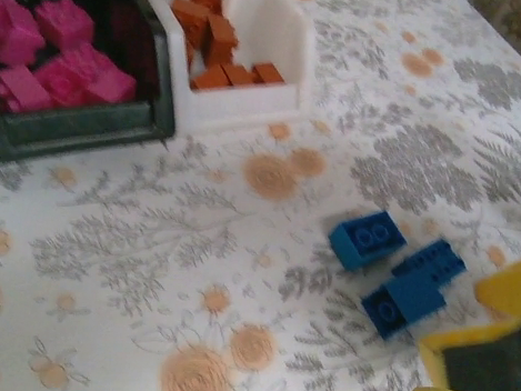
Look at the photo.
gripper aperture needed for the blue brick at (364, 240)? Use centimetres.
3.3 cm
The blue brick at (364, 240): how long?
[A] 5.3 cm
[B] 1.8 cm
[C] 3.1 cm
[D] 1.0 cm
[A] 5.3 cm
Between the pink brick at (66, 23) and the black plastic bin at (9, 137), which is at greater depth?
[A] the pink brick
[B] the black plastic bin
[A] the pink brick
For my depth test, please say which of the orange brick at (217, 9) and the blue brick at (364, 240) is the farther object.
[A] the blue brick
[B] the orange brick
[B] the orange brick
